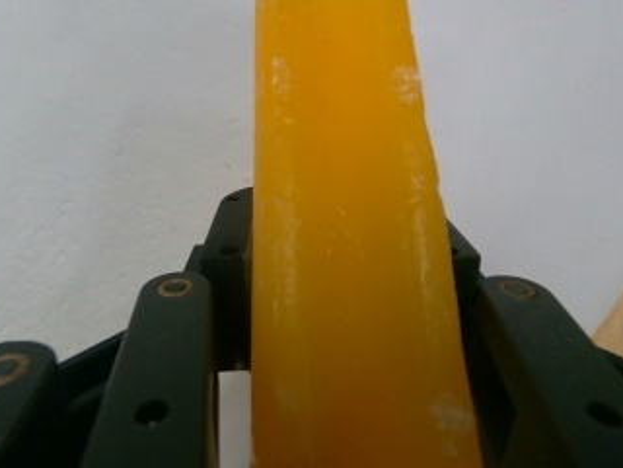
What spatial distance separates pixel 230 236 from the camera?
91 millimetres

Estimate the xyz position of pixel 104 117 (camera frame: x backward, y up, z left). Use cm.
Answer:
(-14.0, 3.9, 7.0)

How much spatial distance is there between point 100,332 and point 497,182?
0.468 feet

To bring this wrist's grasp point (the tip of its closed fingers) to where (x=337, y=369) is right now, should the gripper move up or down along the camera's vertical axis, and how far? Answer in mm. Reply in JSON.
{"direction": "down", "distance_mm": 26}

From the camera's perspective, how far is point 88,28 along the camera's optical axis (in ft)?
0.464

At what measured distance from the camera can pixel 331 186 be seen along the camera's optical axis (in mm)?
77

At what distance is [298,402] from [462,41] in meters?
0.139

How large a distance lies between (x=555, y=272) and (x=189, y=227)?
12.5 cm

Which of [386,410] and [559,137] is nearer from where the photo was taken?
[386,410]

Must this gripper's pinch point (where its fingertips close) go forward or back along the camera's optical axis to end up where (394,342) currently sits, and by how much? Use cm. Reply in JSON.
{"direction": "back", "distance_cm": 3.9}

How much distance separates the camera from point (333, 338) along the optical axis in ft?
0.223

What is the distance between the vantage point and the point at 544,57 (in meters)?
0.153

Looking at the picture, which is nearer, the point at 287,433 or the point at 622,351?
the point at 287,433

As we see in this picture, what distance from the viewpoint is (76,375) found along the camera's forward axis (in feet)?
0.222

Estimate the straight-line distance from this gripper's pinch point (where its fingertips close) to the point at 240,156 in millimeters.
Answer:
47

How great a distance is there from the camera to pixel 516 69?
15.2cm

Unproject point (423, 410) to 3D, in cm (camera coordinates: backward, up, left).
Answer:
(-6.6, -2.7, -1.7)

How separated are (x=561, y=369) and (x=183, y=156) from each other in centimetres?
12.1

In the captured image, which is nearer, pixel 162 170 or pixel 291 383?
pixel 291 383

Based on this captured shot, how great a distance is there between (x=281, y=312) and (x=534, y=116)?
12.9 cm

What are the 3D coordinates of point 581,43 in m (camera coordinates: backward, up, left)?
(-0.155, 0.068, -0.096)

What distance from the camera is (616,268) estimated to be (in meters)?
0.149

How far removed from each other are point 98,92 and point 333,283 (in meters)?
0.117

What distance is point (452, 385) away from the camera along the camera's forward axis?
67 millimetres

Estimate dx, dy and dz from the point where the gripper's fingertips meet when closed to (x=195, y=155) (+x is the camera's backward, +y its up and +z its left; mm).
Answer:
(-33, 22, 39)
